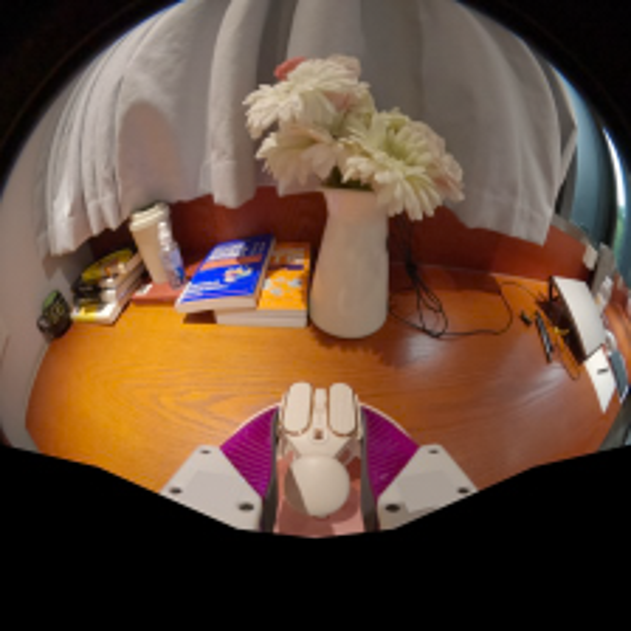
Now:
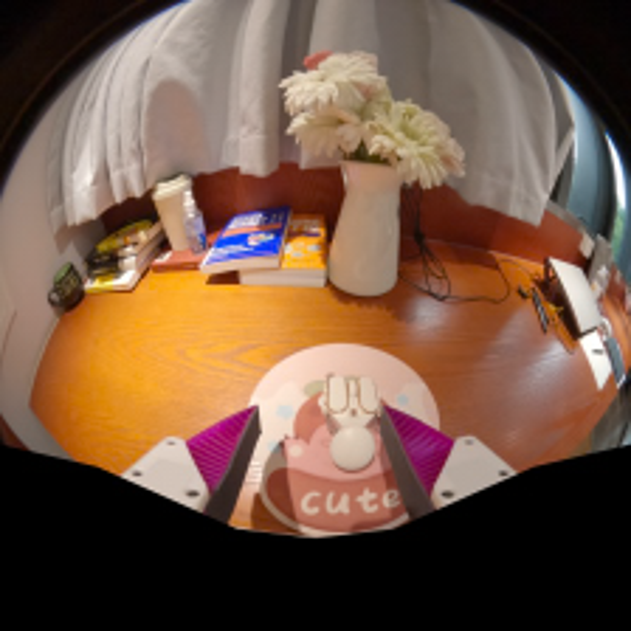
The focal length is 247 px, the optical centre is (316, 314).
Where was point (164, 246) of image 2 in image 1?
[145, 277]
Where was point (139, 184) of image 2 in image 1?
[114, 215]
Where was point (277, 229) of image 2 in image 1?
[256, 262]
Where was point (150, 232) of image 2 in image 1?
[130, 263]
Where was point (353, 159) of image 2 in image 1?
[330, 185]
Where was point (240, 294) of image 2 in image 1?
[216, 335]
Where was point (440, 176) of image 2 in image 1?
[433, 202]
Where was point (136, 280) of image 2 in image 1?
[117, 314]
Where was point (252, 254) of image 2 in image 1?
[226, 294]
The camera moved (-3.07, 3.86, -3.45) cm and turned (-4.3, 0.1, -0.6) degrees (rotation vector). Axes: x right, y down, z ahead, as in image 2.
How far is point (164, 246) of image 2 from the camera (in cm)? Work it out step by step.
Same point in image 1: (145, 277)
Lens distortion: too large to triangulate
Estimated depth ≈ 49.1 cm
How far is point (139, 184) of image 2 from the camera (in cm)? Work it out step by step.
Same point in image 1: (114, 215)
Lens distortion: too large to triangulate
Estimated depth ≈ 30.9 cm
